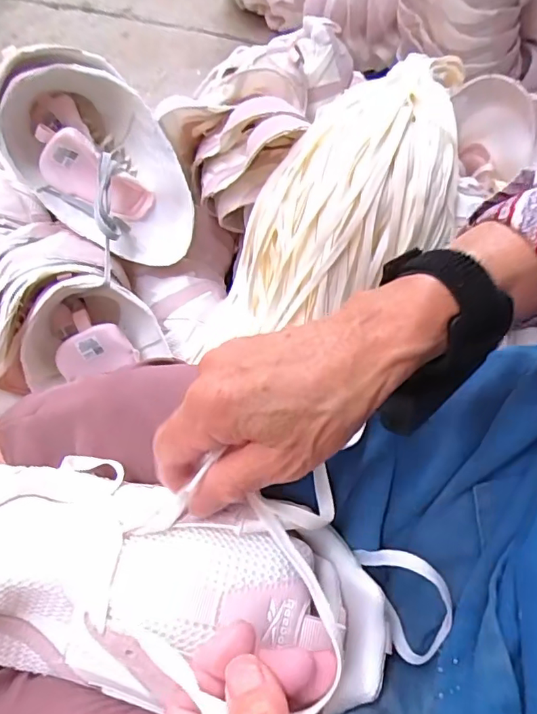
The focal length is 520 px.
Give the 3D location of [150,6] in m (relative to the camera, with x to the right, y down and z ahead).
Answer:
(-0.271, -0.806, 1.193)

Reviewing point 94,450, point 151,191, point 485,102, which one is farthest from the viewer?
point 151,191

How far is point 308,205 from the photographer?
1.718ft

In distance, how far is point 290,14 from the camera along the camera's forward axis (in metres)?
1.070

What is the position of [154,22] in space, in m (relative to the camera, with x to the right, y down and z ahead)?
(-0.254, -0.746, 1.157)

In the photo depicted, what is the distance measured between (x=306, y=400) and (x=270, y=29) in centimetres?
117.0

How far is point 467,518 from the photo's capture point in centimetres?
30.0

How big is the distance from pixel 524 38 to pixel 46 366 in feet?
3.197

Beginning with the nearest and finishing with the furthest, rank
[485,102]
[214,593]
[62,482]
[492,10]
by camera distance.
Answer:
[214,593] → [62,482] → [485,102] → [492,10]

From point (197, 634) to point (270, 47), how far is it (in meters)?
0.770

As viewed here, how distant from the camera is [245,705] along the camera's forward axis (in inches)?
7.48

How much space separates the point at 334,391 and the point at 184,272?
47.1 cm

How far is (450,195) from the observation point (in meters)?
0.503

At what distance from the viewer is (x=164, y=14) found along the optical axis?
3.904 feet

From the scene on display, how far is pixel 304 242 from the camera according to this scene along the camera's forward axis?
1.740 feet

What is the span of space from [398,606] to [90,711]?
0.591 ft

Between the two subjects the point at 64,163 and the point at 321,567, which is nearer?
the point at 321,567

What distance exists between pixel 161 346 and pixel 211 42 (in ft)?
2.846

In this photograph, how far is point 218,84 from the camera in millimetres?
739

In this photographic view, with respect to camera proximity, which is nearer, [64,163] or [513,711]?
[513,711]

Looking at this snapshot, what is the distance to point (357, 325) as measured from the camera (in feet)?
0.744

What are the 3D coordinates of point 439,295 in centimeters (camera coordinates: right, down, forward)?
(7.3, -2.6, 22.4)

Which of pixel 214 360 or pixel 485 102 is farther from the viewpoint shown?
pixel 485 102
